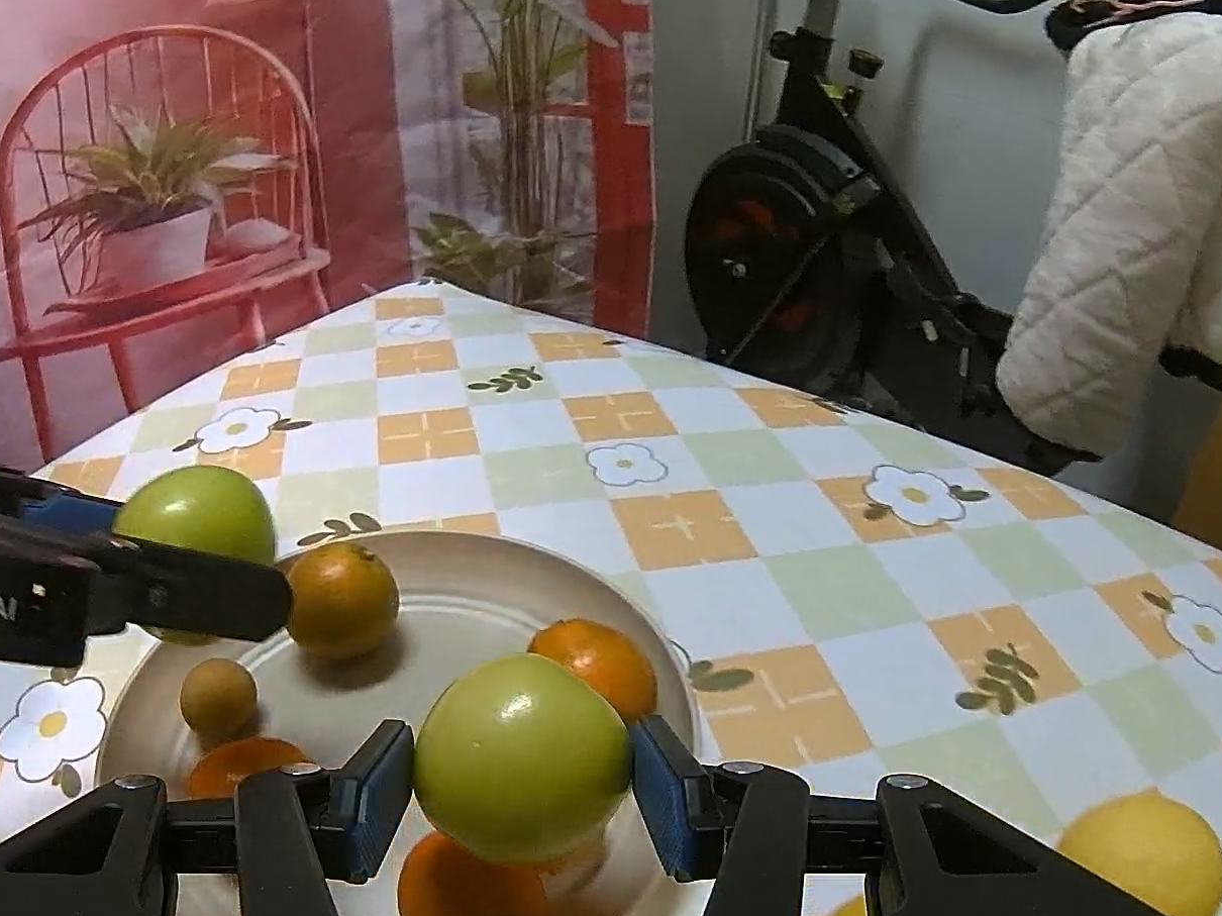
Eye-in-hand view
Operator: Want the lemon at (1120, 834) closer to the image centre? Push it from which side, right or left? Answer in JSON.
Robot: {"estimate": "right"}
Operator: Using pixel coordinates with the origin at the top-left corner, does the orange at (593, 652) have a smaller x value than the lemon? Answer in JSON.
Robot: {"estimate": "yes"}
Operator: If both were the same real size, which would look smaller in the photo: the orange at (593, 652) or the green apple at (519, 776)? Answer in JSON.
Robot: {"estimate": "the orange"}
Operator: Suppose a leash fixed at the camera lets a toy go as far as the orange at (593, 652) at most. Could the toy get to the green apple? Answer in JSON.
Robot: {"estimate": "yes"}
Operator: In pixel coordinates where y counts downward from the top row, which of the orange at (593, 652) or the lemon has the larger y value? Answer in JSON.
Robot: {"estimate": "the lemon"}
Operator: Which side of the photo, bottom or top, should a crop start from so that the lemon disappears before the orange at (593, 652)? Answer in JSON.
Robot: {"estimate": "bottom"}
